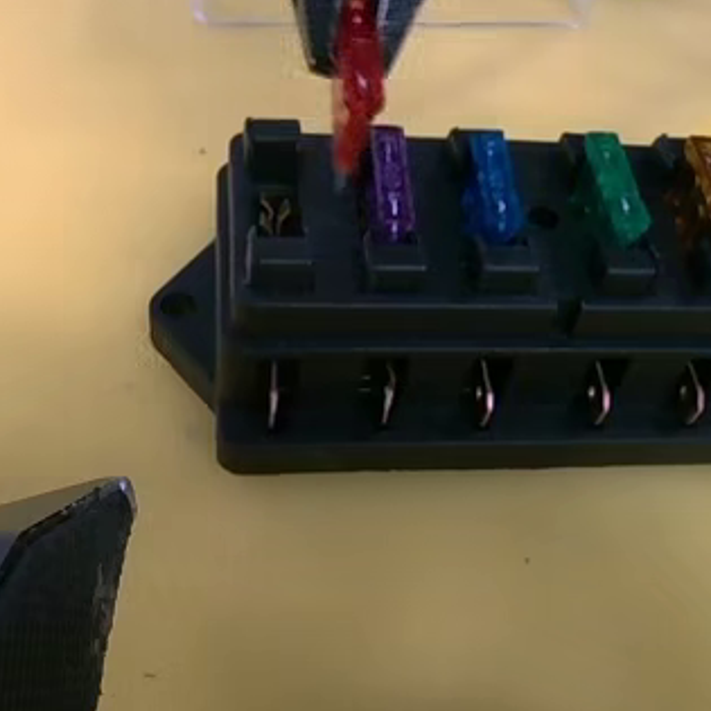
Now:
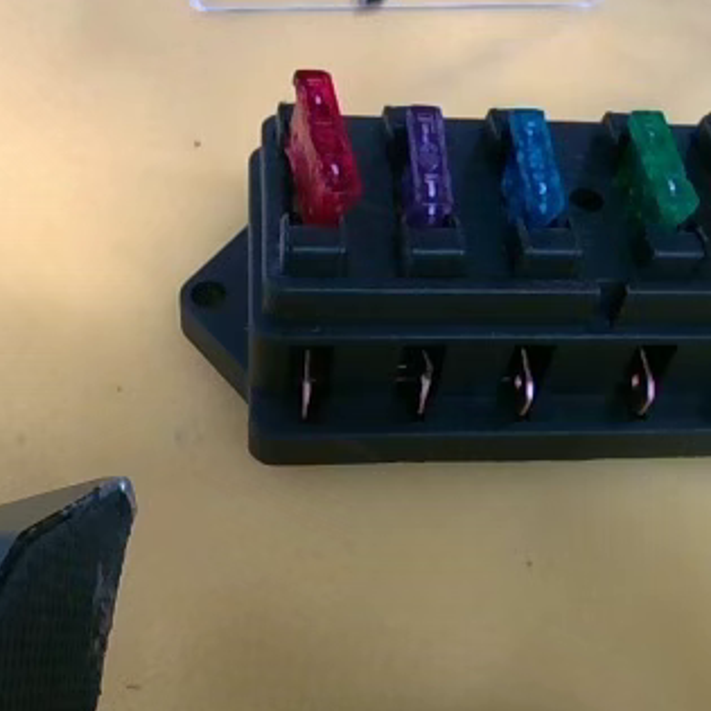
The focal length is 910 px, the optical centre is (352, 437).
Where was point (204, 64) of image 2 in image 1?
[197, 75]
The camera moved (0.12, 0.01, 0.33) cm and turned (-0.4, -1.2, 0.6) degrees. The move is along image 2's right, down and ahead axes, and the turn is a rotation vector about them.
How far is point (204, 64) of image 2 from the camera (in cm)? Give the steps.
In image 1: (197, 75)
Lens distortion: small
Corrected for the turn = (197, 75) rotated by (0.4, 1.2, -0.6) degrees = (212, 70)
Parallax in x = 212 - 204 = 8 px, too small to triangulate
Estimated depth ≈ 19.3 cm
